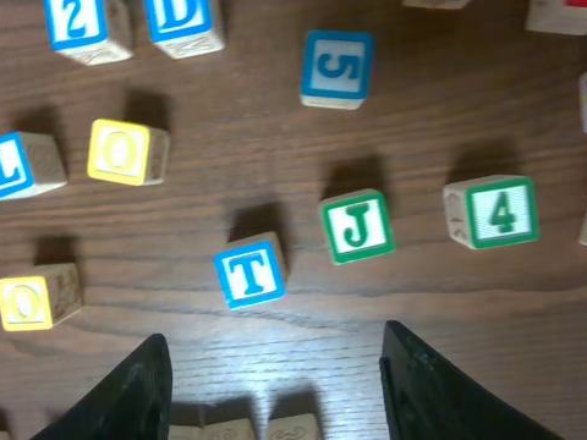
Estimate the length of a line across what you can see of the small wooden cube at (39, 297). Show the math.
Actual span: about 3.4 cm
Opposite edges: (34, 269), (46, 329)
Span in pixels = sqrt((46 - 34)^2 + (329 - 269)^2) = 61 px
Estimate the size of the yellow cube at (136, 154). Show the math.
Actual span: about 3.9 cm
Opposite edges: (90, 148), (166, 159)
Span in pixels = sqrt((166 - 90)^2 + (159 - 148)^2) = 77 px
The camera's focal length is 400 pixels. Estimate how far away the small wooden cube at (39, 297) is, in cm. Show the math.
Depth = focal length * actual span / span in pixels = 400 * 3.4 / 61 = 22.3 cm
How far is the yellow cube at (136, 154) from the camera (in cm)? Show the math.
Depth = focal length * actual span / span in pixels = 400 * 3.9 / 77 = 20.3 cm
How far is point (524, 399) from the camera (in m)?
0.221
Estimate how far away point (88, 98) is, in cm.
22.9
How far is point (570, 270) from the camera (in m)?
0.210
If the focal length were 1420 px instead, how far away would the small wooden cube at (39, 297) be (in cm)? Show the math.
Depth = focal length * actual span / span in pixels = 1420 * 3.4 / 61 = 79.1 cm
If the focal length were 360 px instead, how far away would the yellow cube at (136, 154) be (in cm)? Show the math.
Depth = focal length * actual span / span in pixels = 360 * 3.9 / 77 = 18.2 cm
